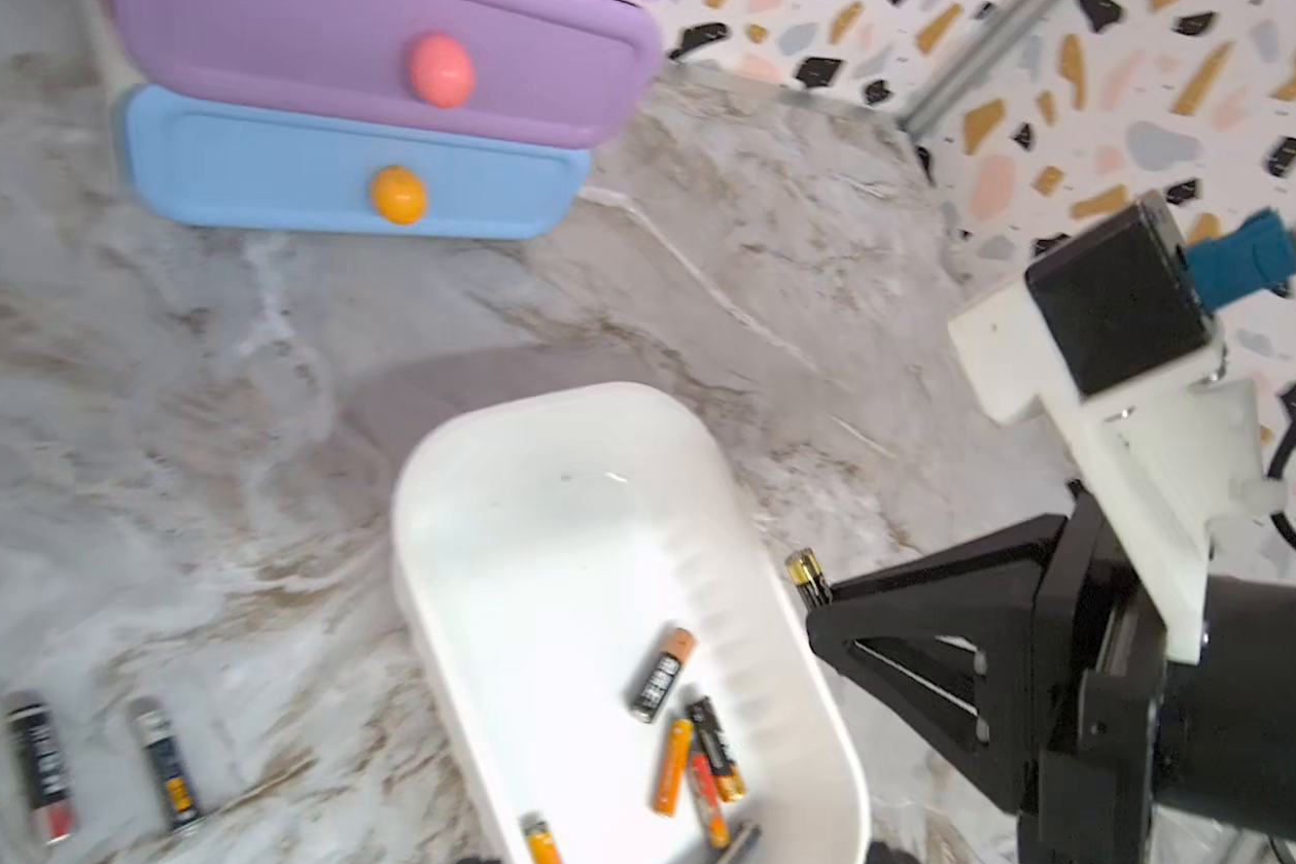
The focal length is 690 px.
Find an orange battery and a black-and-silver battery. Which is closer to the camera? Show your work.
Orange battery: at (684, 725), depth ≈ 35.0 cm
Black-and-silver battery: at (38, 751), depth ≈ 22.2 cm
Compare the depths: 22.2 < 35.0
Answer: black-and-silver battery
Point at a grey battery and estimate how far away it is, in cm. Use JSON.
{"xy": [738, 850], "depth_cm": 34.4}
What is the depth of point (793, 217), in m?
0.57
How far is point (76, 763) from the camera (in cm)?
23.3
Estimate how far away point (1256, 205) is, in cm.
59.2
